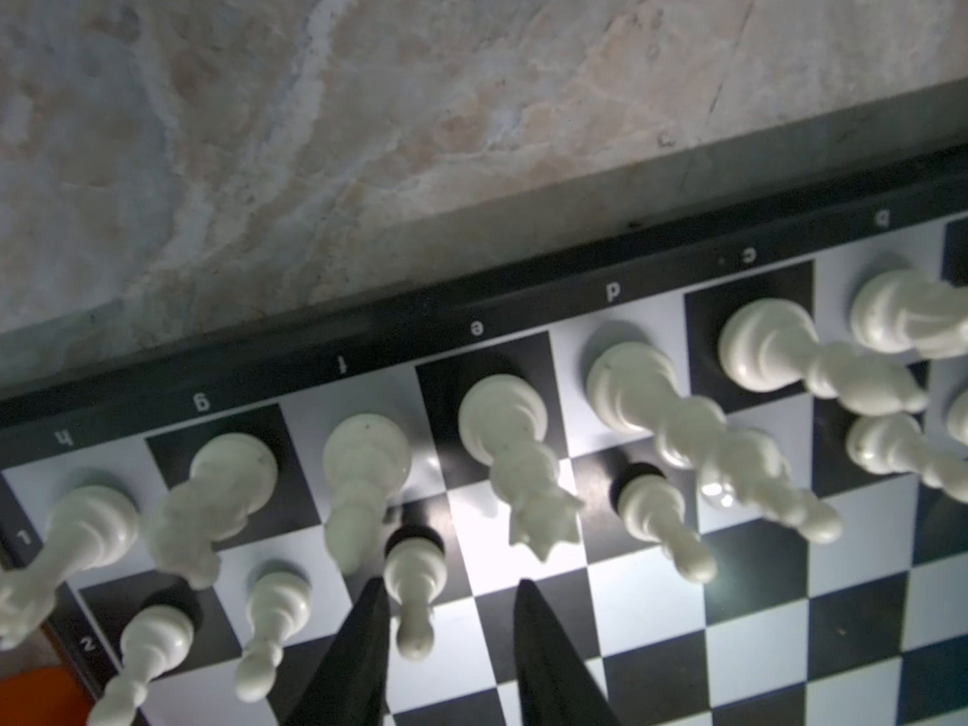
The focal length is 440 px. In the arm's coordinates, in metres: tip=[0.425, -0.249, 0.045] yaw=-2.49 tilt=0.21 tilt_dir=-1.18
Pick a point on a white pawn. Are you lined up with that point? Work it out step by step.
White pawn: pixel (414, 575)
Going straight down, the gripper lands at: (442, 553)
Error right in the image ~ -0.007 m
Error up in the image ~ -0.003 m
Image right, in the arm's axes = (cos(yaw), sin(yaw)) = (cos(-2.49), sin(-2.49)) = (-0.795, -0.606)
Image up, in the arm's axes = (-sin(yaw), cos(yaw)) = (0.606, -0.795)
Move = error right * image right + error up * image up = -0.007 * (-0.795, -0.606) + (-0.003) * (0.606, -0.795) = (0.004, 0.007) m
Target = tip + move = (0.425, -0.249) + (0.004, 0.007) = (0.429, -0.242) m
Distance to move = sqrt(0.004**2 + 0.007**2) = 0.008 m
Lined up (within 0.02 m)? 0.008 < 0.02, so yes
